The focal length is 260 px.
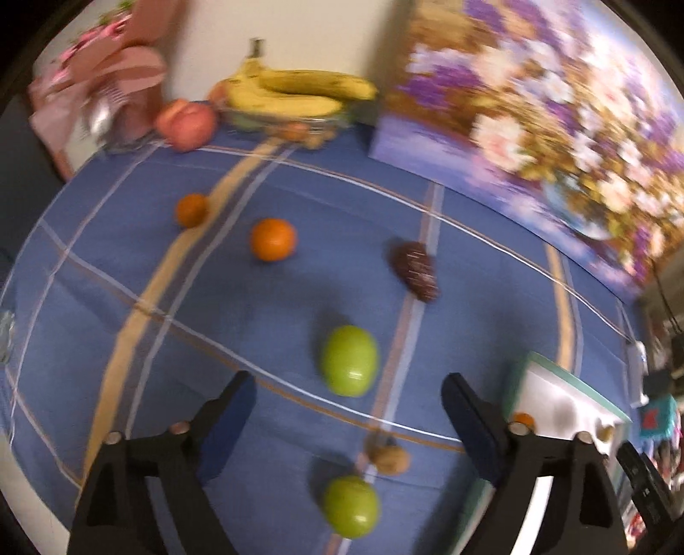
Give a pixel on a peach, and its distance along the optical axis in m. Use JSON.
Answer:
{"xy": [185, 124], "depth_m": 0.242}

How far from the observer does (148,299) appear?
191 mm

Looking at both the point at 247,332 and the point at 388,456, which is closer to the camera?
the point at 388,456

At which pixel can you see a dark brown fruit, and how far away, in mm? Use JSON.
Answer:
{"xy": [414, 271], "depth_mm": 218}

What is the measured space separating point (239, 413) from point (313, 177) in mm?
266

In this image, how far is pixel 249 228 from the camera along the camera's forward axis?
0.774ft

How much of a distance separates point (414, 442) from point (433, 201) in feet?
0.861

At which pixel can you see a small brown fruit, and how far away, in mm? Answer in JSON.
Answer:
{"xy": [389, 459], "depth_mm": 156}

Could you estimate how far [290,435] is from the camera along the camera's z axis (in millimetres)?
169

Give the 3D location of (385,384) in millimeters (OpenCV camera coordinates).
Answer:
(31, 66, 196)

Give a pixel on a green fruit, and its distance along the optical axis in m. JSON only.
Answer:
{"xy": [351, 361], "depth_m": 0.168}

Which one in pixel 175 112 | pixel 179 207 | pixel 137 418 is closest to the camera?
pixel 137 418

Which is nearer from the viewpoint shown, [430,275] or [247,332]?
[247,332]

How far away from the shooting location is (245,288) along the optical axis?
0.211 metres

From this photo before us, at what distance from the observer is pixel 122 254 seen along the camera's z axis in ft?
0.667

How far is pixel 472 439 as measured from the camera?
74mm

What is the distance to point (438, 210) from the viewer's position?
0.931 feet

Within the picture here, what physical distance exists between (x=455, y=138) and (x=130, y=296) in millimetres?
397

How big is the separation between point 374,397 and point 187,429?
0.487ft

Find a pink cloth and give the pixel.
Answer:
(107, 86)

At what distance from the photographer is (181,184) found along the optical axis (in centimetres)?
25.2

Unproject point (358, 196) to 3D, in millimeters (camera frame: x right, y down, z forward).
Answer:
(14, -115, 273)
